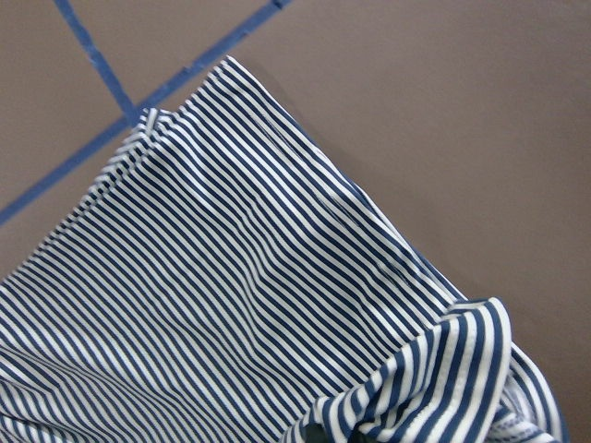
Query: Distance from camera: which is greater, pixel x=225, y=278 or pixel x=419, y=414?
Result: Pixel x=225, y=278.
Query: Guess how far pixel x=172, y=400 is from the lens.
Result: 28.3 cm.
Query: Tell me which of pixel x=115, y=354 and pixel x=489, y=383 is more distant from the lens.
Result: Pixel x=115, y=354.
Query: What's the range from the camera to pixel x=562, y=342?
Result: 24.2 cm.
Query: Based on this photo, what's the distance between pixel x=562, y=342 and pixel x=419, y=414?
Result: 11.3 cm.
Query: Pixel x=276, y=190 is how far from the camera?
Result: 26.6 cm.
